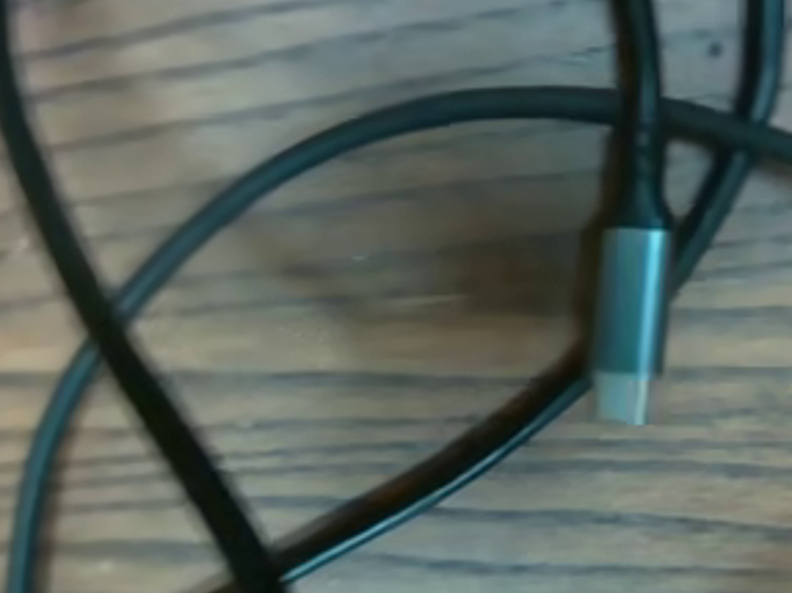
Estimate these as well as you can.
Query: the small plug @ (x=630, y=326), width
(Unit: cm) Roughly is fine.
Result: 1
Query: Next: overall length of the small plug @ (x=630, y=326). (Unit: cm) Roughly is fine.
Result: 3
